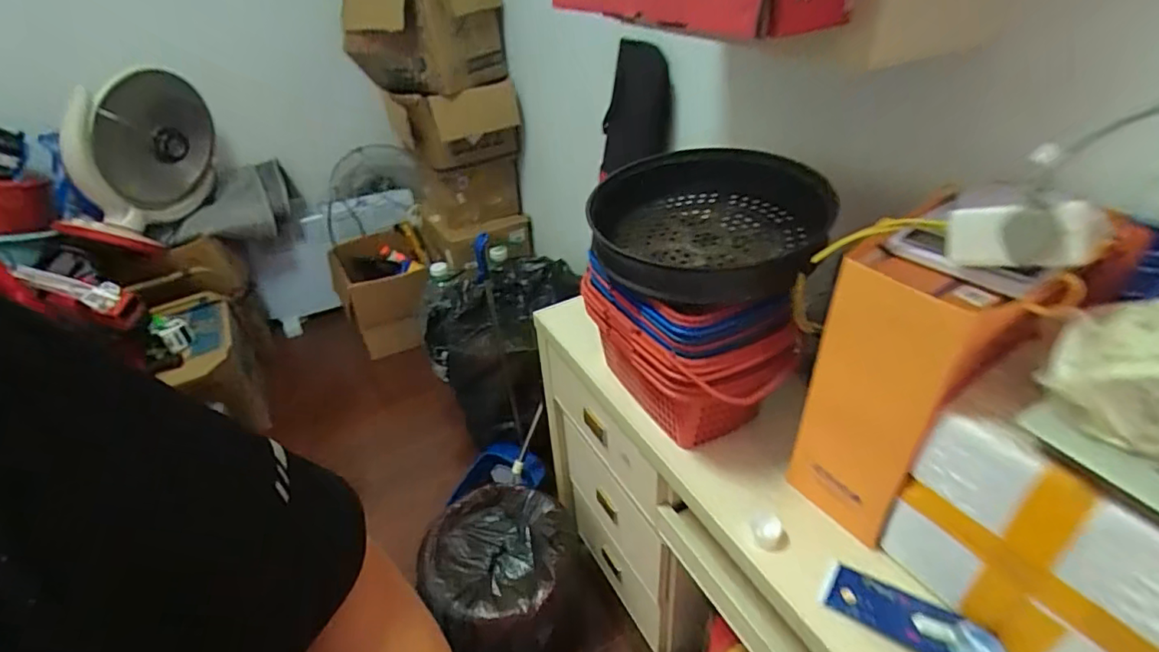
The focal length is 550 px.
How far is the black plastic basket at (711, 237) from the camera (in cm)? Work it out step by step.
Edges: (587, 221), (839, 203)
Actual size: about 35.6 cm
Size in pixels = sqrt((839 - 587)^2 + (221 - 203)^2) = 253 px
Distance = focal length * actual size / size in pixels = 550 * 35.6 / 253 = 77.4 cm
